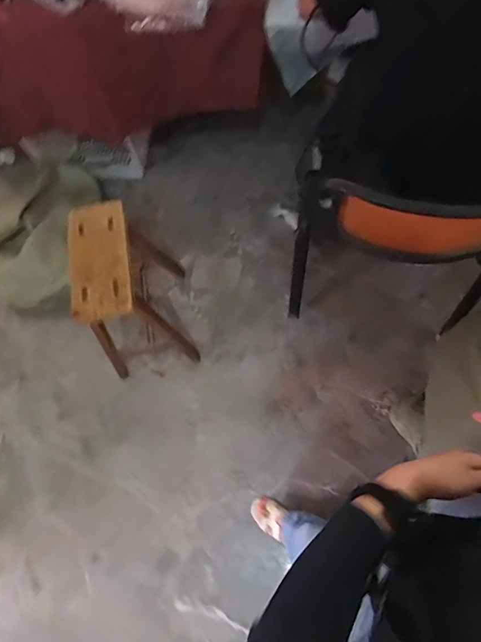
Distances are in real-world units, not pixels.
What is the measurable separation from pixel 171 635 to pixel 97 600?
0.240m

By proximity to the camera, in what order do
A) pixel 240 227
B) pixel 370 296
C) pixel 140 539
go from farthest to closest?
pixel 240 227 → pixel 370 296 → pixel 140 539

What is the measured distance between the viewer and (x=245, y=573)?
112.4cm

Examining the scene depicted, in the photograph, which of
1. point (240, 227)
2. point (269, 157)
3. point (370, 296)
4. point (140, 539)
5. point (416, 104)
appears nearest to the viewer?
point (416, 104)

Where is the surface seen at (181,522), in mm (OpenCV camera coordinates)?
(-180, 620, 1193)

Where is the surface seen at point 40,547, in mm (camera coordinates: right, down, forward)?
(-611, 691, 1171)

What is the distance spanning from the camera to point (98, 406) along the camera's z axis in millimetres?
1298

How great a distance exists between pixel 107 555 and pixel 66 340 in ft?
2.365

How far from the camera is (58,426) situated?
1287mm

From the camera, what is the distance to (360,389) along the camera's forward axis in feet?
4.177

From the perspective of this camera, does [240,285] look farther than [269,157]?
No

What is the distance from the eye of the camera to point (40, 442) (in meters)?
1.279

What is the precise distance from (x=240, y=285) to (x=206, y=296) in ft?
0.425

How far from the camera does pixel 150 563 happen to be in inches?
45.80

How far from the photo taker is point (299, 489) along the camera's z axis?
119.3 centimetres

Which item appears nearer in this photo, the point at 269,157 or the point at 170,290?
the point at 170,290

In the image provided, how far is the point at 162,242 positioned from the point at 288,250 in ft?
1.528

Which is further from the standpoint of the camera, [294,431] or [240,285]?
[240,285]

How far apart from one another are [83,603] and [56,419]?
550 millimetres

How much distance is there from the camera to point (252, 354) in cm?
134.7

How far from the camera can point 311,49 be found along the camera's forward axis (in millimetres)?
1071

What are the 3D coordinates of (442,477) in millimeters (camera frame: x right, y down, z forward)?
(212, 164, 413)

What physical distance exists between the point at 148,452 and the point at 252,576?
475 millimetres
